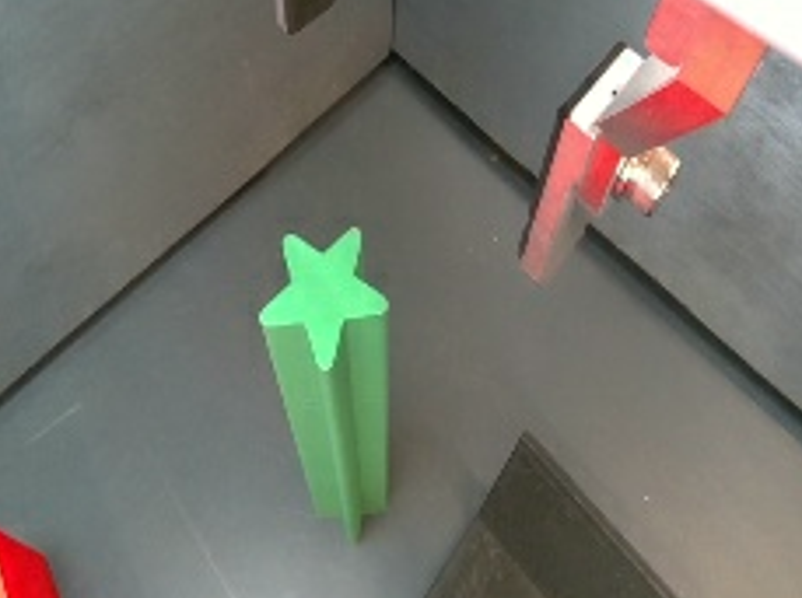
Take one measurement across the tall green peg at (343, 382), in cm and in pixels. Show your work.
Real size: about 3.4 cm
Opposite edges: (278, 382), (386, 382)
Apparent size = 386 - 278 = 108 px
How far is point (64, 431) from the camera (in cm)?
28.9
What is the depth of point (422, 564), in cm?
26.0
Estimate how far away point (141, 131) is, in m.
0.32
